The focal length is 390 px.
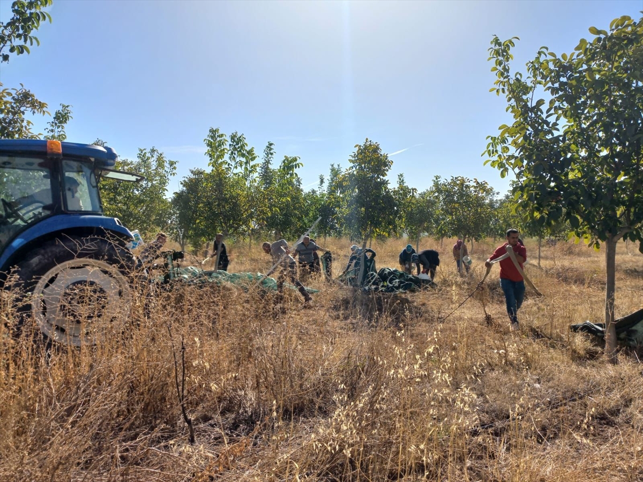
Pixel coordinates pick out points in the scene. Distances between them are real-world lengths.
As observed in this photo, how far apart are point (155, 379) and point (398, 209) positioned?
8112mm

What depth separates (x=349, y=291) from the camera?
318 inches

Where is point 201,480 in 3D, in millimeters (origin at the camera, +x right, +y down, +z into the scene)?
(-575, 1150, 1884)

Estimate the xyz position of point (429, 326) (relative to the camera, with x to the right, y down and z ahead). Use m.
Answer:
(1.27, 1.01, 4.61)

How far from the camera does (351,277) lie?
9.08m

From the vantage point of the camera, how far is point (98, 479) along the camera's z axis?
68.9 inches

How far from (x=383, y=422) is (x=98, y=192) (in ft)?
12.6

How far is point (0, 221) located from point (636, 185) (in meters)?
6.03

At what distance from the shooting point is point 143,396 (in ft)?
8.10

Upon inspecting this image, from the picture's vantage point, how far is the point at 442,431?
7.61 feet

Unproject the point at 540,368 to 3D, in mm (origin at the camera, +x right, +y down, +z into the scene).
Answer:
(2052, 1193, 3682)

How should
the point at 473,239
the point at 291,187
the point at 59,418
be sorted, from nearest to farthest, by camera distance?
1. the point at 59,418
2. the point at 473,239
3. the point at 291,187

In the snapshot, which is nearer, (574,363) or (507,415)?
(507,415)

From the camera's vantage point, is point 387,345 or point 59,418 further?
point 387,345

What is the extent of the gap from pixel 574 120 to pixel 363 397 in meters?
3.46

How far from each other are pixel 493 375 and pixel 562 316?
2406 millimetres

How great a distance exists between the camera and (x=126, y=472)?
5.72 ft

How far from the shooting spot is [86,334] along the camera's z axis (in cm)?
298

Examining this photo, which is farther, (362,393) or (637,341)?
(637,341)

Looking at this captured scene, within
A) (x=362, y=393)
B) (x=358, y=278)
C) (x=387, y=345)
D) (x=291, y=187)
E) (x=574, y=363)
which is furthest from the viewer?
(x=291, y=187)

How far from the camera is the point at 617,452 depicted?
232 centimetres

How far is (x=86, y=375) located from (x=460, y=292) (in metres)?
7.57

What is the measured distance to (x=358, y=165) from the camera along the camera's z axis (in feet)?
31.5
